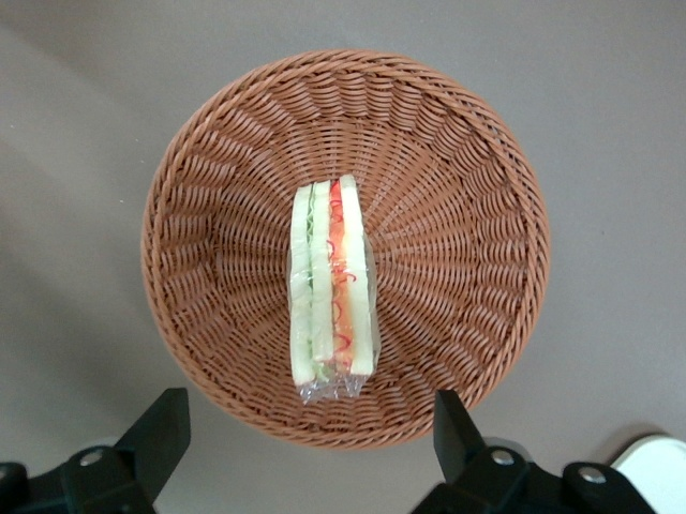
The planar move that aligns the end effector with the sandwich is 0.005 meters right and 0.021 meters up.
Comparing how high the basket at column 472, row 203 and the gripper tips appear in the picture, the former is higher.
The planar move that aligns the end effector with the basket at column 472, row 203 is 0.113 meters right and 0.070 meters up.
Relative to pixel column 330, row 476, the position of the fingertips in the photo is higher.
